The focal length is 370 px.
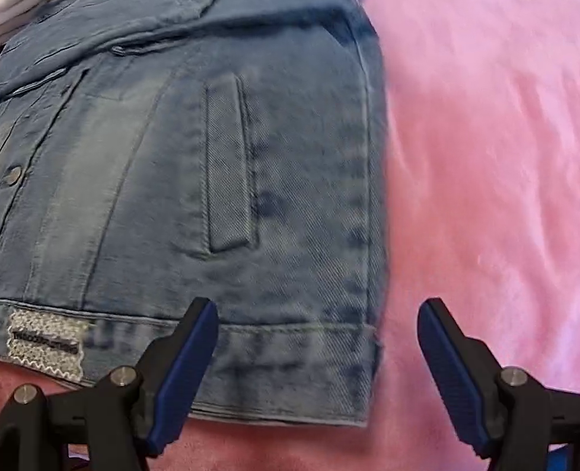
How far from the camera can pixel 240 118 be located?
206mm

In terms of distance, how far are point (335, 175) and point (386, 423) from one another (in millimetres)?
116

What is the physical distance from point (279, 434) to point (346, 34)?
26.2 centimetres

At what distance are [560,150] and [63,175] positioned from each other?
1.041 feet

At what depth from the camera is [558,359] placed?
11.7cm

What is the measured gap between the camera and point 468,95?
194 mm

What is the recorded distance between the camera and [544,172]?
0.157 meters

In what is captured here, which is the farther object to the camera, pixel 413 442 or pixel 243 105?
pixel 243 105

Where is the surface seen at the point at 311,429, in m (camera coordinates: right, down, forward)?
(0.007, 0.076, 0.127)

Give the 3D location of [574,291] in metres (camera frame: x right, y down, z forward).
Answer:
(0.129, 0.029, 0.127)

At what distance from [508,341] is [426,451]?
5.7cm

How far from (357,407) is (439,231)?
87 millimetres

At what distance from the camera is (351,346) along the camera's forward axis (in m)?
0.133

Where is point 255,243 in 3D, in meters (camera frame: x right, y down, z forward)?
(-0.016, 0.004, 0.166)

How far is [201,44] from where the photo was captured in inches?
10.36

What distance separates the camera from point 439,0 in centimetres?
25.4

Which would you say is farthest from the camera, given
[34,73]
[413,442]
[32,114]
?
[34,73]

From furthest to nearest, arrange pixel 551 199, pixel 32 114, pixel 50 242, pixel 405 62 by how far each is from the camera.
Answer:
pixel 32 114
pixel 405 62
pixel 50 242
pixel 551 199

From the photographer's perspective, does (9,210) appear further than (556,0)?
No

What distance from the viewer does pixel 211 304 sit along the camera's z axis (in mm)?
114

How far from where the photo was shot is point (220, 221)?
17.6 cm

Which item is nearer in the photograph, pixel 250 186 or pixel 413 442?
pixel 413 442

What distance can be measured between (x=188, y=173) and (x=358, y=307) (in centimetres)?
11.8
